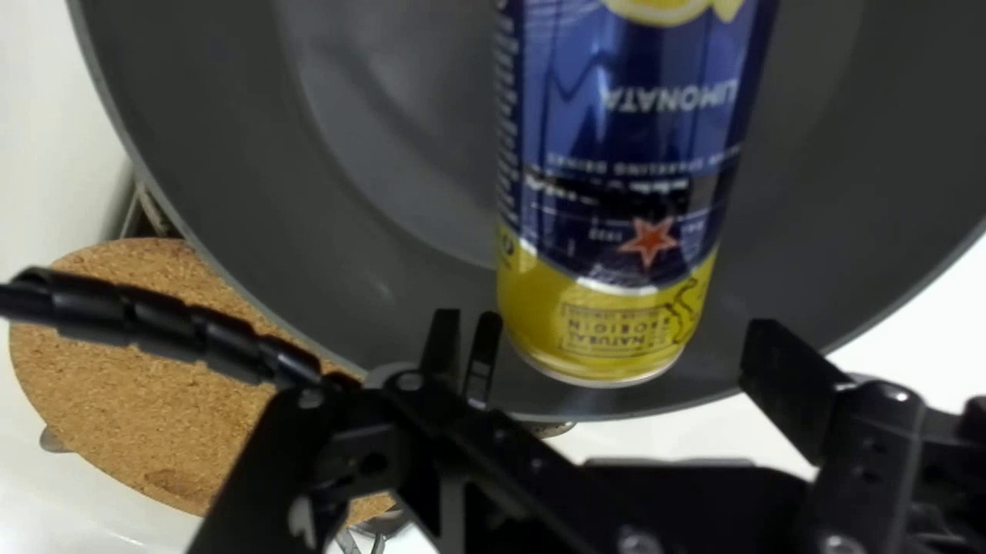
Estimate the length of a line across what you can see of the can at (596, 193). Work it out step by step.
Actual span ≈ 5.1 cm
Edges: (497, 193), (729, 193)
Apparent span = 729 - 497 = 232 px
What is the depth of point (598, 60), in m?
0.099
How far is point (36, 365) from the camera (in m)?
0.240
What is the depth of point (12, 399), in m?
0.319
